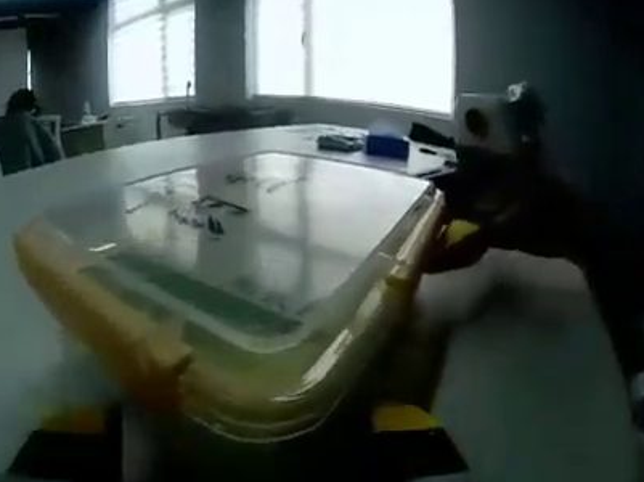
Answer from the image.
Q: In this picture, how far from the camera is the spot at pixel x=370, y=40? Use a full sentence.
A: The distance from the camera to the spot at pixel x=370, y=40 comes out to 2.07 metres.
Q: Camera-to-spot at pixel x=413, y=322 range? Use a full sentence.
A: The estimated depth of the spot at pixel x=413, y=322 from the camera is 0.23 metres.
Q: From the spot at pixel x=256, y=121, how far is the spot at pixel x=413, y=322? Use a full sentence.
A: The spot at pixel x=413, y=322 lies at a distance from the spot at pixel x=256, y=121 of about 2.47 metres.
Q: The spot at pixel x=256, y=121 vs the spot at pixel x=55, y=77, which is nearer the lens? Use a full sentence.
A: Checking the spot at pixel x=256, y=121 against the spot at pixel x=55, y=77, the one with less depth is the spot at pixel x=256, y=121.
